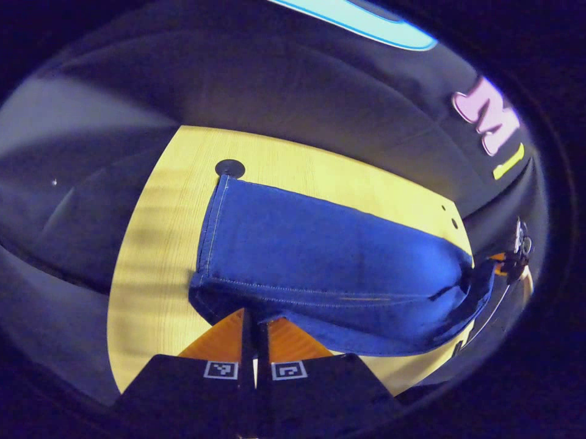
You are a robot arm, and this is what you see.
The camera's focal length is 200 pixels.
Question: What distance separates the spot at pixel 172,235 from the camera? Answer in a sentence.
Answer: In camera coordinates, the spot at pixel 172,235 has a depth of 9.7 inches.

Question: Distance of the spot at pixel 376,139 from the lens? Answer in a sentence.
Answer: In this image, the depth of the spot at pixel 376,139 is roughly 14.9 inches.

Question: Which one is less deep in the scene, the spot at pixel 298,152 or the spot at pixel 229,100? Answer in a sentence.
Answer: In the comparison between the spot at pixel 298,152 and the spot at pixel 229,100, the closer to the camera is the spot at pixel 229,100.

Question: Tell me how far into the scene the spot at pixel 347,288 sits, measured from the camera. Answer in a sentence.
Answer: Relative to the camera, the spot at pixel 347,288 sits at a depth of 11.0 inches.

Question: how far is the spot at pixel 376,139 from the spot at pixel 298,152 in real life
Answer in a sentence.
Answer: As the crow flies, the spot at pixel 298,152 to the spot at pixel 376,139 is 7.2 inches.

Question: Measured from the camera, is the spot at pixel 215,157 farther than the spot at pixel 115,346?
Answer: Yes.

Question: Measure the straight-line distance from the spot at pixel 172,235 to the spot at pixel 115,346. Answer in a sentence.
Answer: A straight line from the spot at pixel 172,235 to the spot at pixel 115,346 would be 9.0 inches long.

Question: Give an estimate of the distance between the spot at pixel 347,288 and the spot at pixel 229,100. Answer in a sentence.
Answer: The distance of the spot at pixel 347,288 from the spot at pixel 229,100 is about 16.3 inches.

